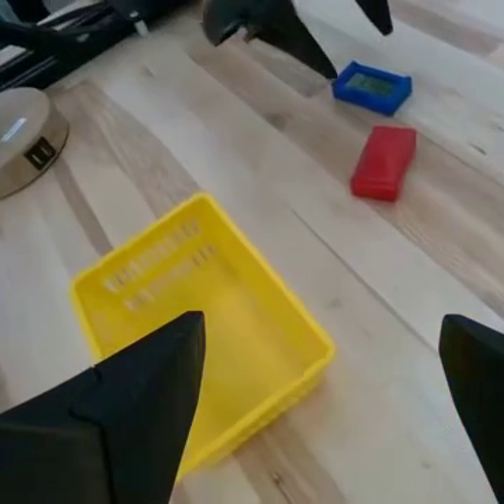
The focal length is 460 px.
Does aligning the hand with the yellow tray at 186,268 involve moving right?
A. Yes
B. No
B.
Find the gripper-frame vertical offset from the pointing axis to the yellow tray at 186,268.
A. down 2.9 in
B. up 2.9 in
A.
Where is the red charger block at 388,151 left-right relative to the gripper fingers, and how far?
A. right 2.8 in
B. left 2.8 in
A.
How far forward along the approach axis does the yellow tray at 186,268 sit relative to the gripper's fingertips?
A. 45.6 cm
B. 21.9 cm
B.
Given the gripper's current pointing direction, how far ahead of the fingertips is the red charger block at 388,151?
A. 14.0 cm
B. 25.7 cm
B.
